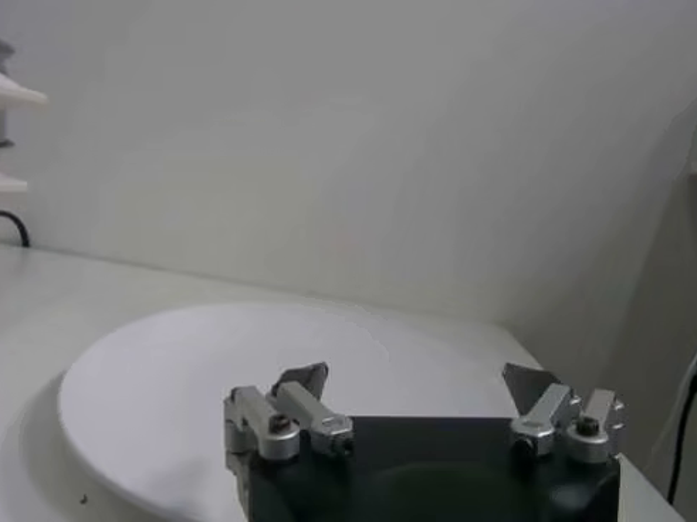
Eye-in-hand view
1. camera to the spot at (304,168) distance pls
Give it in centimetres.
62.2
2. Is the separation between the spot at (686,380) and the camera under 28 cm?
No
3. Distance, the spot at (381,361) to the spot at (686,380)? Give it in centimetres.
36.6
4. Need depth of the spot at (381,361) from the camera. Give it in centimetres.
45.7
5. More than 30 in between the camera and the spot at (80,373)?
No
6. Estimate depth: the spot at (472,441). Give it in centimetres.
14.7
